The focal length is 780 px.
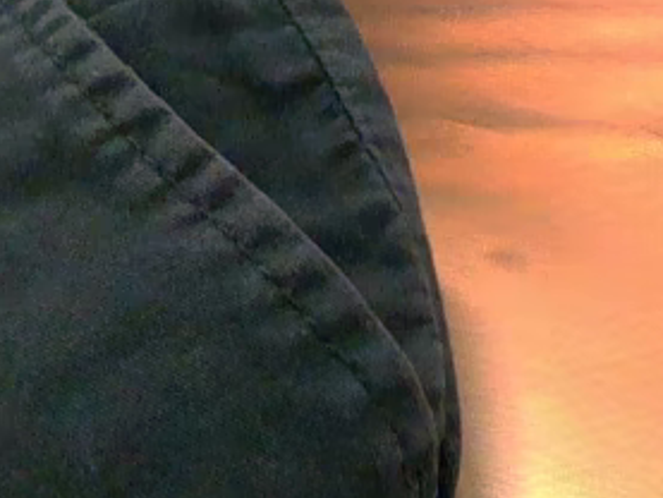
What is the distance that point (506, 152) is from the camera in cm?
19.1

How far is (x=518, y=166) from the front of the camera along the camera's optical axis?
0.191 metres

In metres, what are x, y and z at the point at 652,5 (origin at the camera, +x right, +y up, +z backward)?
(0.082, 0.062, -0.194)

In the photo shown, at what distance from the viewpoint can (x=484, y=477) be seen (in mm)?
190

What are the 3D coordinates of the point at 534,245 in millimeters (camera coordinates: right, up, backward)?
(51, 1, -192)

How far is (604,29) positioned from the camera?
0.193 meters

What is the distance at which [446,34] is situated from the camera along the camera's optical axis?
0.190 m

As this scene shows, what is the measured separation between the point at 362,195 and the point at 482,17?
0.068 m

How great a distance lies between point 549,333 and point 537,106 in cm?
5.7

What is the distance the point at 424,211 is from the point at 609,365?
62 mm

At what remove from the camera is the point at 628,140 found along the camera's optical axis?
19.4 cm

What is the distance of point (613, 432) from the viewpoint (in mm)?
194

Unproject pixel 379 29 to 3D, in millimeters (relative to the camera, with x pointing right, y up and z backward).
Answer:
(12, 52, -188)

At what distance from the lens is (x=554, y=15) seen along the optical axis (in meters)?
0.192

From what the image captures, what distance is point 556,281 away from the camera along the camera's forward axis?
192 mm
